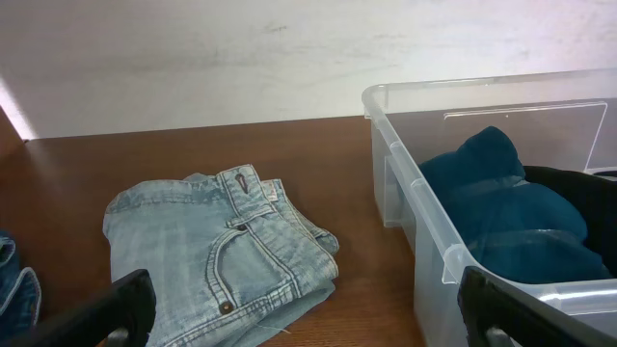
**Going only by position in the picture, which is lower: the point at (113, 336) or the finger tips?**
The point at (113, 336).

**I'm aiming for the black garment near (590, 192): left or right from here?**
right

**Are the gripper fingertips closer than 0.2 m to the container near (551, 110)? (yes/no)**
No.

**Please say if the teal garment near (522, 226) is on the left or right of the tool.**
right

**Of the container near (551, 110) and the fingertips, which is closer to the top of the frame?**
The container near (551, 110).

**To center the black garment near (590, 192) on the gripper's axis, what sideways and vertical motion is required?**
Right 0.262 m, down 0.069 m.

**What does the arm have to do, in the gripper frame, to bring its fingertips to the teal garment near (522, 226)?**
Right 0.172 m, down 0.075 m, forward 0.135 m.

